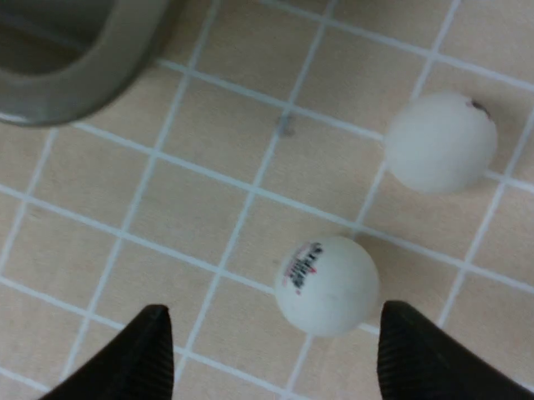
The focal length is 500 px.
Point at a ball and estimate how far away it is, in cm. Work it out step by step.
Location: (326, 276)
Edges: (277, 303), (376, 270)
Span in the image = √((376 − 277)² + (303 − 270)²) = 104 px
True span ≈ 3.9 cm
Distance from the camera = focal length × true span / span in the image = 500 × 3.9 / 104 = 18.8 cm
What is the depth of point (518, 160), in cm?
21.0
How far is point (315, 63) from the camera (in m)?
0.218
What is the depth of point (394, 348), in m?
0.104
